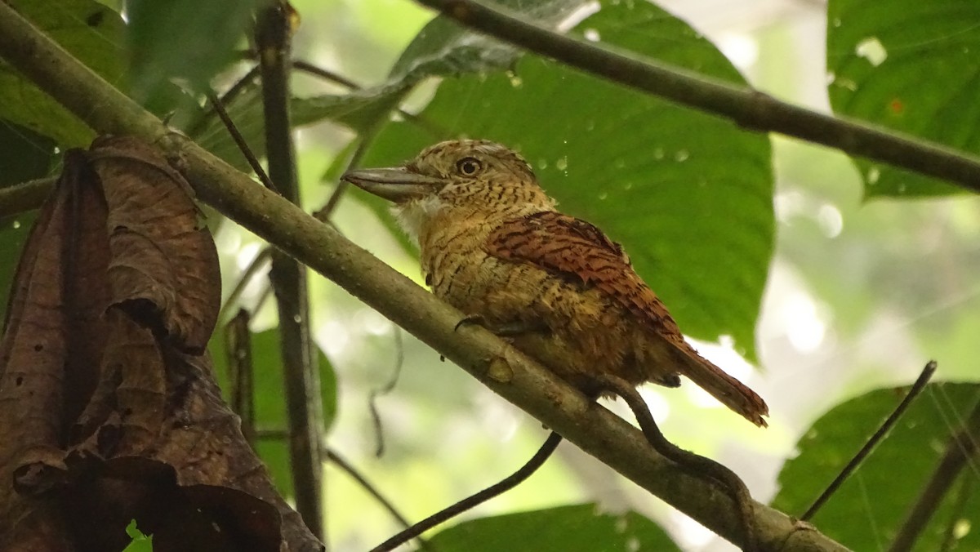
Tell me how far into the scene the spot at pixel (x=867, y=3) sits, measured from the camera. 29.7 inches
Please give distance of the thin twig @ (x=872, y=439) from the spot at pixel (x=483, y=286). 6.6 inches
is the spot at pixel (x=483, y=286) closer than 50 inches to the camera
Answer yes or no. yes
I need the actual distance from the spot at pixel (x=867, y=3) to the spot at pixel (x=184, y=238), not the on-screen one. 14.9 inches
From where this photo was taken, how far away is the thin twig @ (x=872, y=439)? 23.7 inches
